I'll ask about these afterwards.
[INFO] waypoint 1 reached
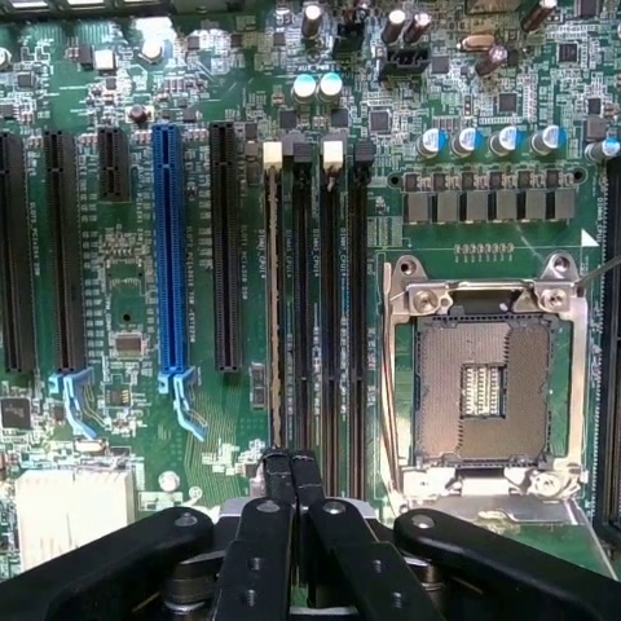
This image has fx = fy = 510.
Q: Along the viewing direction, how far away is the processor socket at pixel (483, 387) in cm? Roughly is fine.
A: The camera is 19 centimeters from the processor socket at pixel (483, 387).
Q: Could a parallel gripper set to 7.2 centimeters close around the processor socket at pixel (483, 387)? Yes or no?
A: yes
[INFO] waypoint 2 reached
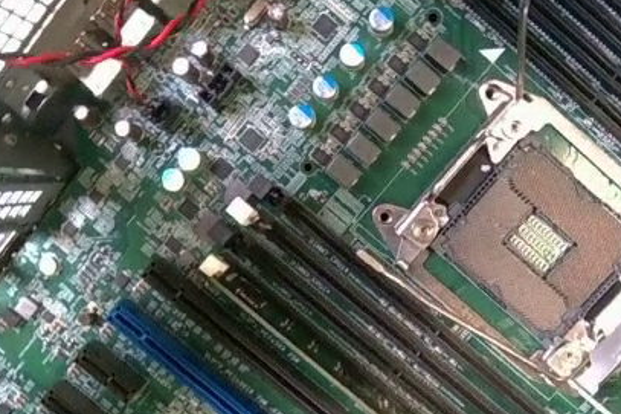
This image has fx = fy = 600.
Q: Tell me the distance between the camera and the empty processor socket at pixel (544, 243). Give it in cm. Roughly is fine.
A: Approximately 21 centimeters.
